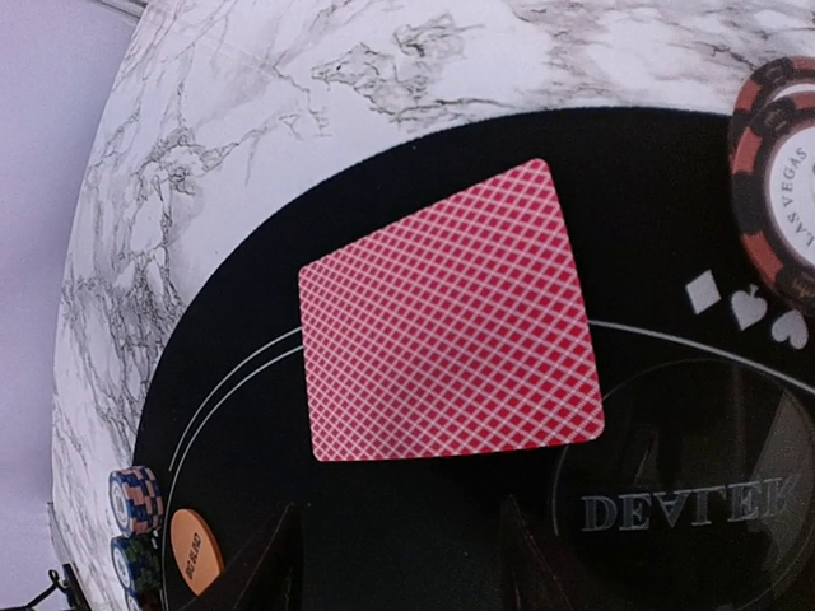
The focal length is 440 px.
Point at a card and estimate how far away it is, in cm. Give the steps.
Position in the image: (448, 340)
Endpoints: (428, 208), (461, 455)
Span in pixels = √((461 - 428)² + (455 - 208)²) = 249 px
True span ≈ 6.3 cm
Depth = focal length × true span / span in pixels = 440 × 6.3 / 249 = 11.1 cm
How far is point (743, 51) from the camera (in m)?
0.07
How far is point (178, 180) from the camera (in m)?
0.22
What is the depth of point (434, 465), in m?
0.11
